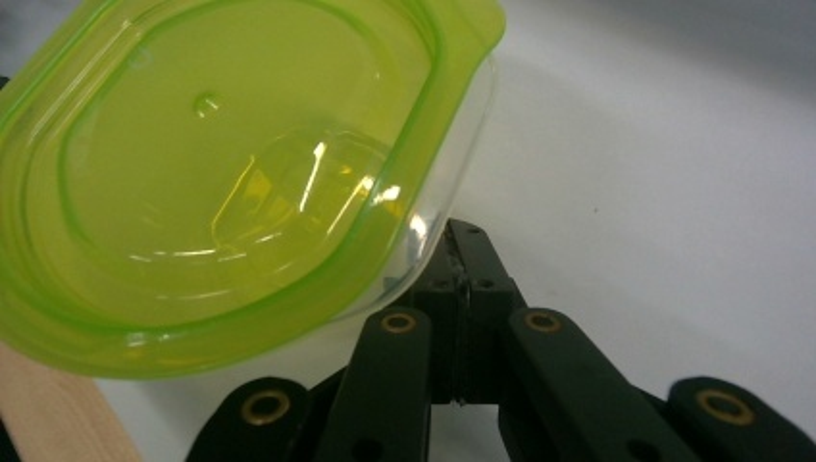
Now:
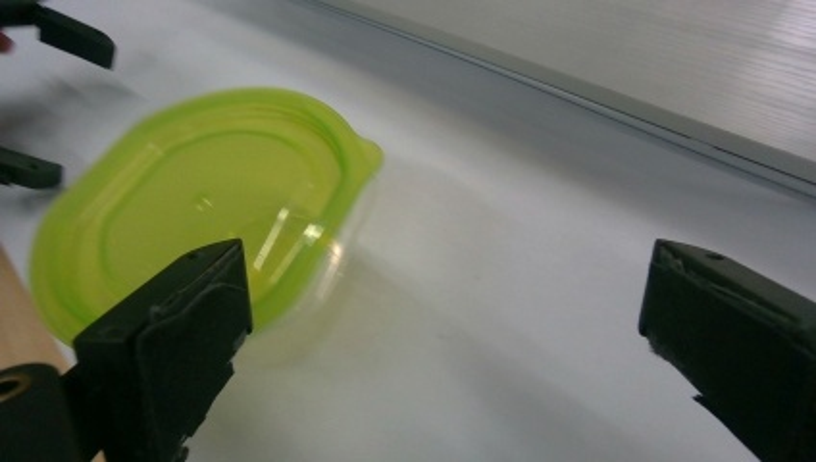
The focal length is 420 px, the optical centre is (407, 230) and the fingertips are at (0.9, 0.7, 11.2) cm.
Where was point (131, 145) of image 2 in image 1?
[95, 25]
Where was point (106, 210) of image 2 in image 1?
[66, 123]
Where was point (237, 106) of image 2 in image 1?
out of view
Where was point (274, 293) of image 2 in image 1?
[337, 256]
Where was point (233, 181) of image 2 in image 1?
[254, 76]
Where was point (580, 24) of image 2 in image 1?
out of view
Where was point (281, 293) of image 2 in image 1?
[348, 259]
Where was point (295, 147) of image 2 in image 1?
[348, 18]
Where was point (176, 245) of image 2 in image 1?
[172, 173]
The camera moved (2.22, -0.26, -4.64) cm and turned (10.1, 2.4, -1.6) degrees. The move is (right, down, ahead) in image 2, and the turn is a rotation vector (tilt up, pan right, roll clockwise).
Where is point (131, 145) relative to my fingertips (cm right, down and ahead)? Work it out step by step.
Same point in image 1: (95, 25)
Lens distortion: small
Corrected for the turn = (95, 25) rotated by (-10.1, -2.4, 1.6) degrees = (94, 97)
Disparity in y = 97 - 145 = -48 px
Pixels from centre = 97 - 230 = -133 px
Depth = (focal length * move down - pixels from centre * move ahead) / disparity = (420 * (-0.26) - (-133) * (-4.64)) / (-48) = (-109.2 - 617.12) / (-48) = -726.32 / (-48) = 15.1 cm
Right of the camera = (x - centre x) * depth / focal length = (131 - 407) * 15.1 / 420 = -9.9 cm
Down from the camera = (y - centre y) * depth / focal length = (145 - 230) * 15.1 / 420 = -3.1 cm
Offset = (right, down, depth) - fingertips = (-9.9, -3.1, 15.1) - (0.9, 0.7, 11.2) = (-10.8, -3.8, 3.9) cm
Between the fingers? no
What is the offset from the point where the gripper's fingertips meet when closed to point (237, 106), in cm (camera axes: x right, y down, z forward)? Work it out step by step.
Same point in image 1: out of view, so can't triangulate
Depth ≈ 16.0 cm
Right of the camera = (x - centre x) * depth / focal length = (237 - 407) * 16.0 / 420 = -6.5 cm
Down from the camera = (y - centre y) * depth / focal length = (106 - 230) * 16.0 / 420 = -4.7 cm
Offset = (right, down, depth) - fingertips = (-6.5, -4.7, 16.0) - (0.9, 0.7, 11.2) = (-7.4, -5.4, 4.8) cm
Between the fingers? no
